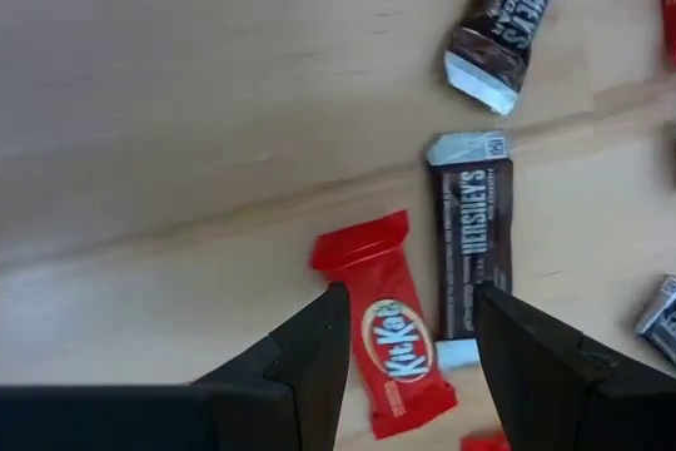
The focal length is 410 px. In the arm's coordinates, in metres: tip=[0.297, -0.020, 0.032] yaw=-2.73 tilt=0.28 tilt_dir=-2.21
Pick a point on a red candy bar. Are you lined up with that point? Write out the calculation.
Red candy bar: at (357, 257)
Spot straight below the gripper: (382, 264)
Offset right in the picture ≈ -0.009 m
Offset up in the picture ≈ 0.003 m
Picture right, in the arm's axes = (cos(yaw), sin(yaw)) = (cos(-2.73), sin(-2.73)) = (-0.916, -0.400)
Picture up, in the arm's axes = (-sin(yaw), cos(yaw)) = (0.400, -0.916)
Move = offset right × picture right + offset up × picture up = -0.009 × (-0.916, -0.400) + 0.003 × (0.400, -0.916) = (0.009, 0.001) m
New position = tip + move = (0.297, -0.020) + (0.009, 0.001) = (0.306, -0.019) m
Distance to move = √(0.009² + 0.001²) = 0.009 m
Lined up (within 0.02 m)? 0.009 < 0.02, so yes
